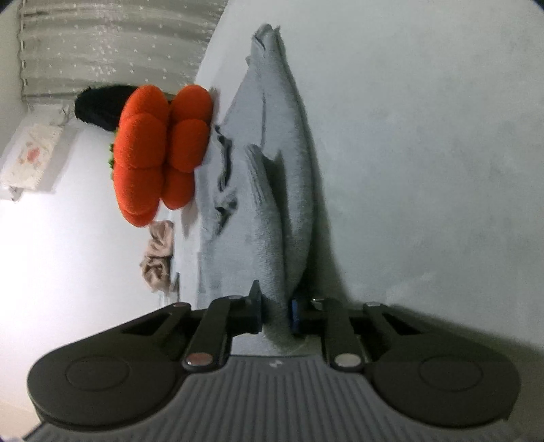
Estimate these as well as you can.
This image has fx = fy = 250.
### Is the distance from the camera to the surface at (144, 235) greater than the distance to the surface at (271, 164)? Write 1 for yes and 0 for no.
1

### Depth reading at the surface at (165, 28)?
153.2 centimeters

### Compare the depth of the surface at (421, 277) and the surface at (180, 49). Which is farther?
the surface at (180, 49)

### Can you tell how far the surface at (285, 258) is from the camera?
14.6 centimeters

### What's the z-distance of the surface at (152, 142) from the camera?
48.5 centimeters

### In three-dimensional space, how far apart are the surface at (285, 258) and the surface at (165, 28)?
238.1 centimeters

